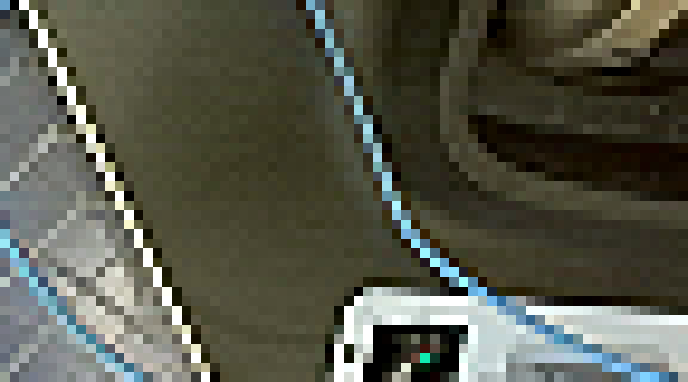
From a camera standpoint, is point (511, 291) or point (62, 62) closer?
point (62, 62)

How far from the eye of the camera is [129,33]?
277 millimetres

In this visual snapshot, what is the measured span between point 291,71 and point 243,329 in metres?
0.10

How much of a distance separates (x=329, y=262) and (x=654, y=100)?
0.573 ft

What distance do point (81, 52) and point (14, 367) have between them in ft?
1.46

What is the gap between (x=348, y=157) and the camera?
314 mm

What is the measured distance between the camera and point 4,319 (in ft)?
2.05

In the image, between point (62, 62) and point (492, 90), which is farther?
point (492, 90)

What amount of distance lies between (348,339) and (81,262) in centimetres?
36.5

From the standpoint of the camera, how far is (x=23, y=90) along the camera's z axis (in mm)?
577

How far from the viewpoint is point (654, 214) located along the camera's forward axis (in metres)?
0.33

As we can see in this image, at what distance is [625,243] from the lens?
362mm

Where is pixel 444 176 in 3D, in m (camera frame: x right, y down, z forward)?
(0.035, -0.005, 0.318)

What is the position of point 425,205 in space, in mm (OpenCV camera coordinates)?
(29, 6, 324)

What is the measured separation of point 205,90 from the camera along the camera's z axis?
29.0cm

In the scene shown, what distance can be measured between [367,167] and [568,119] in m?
0.11

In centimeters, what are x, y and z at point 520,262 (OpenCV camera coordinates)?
(6.8, 2.9, 34.7)

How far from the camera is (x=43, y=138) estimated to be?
1.946 ft

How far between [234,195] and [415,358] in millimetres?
99

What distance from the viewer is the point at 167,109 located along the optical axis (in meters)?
0.29
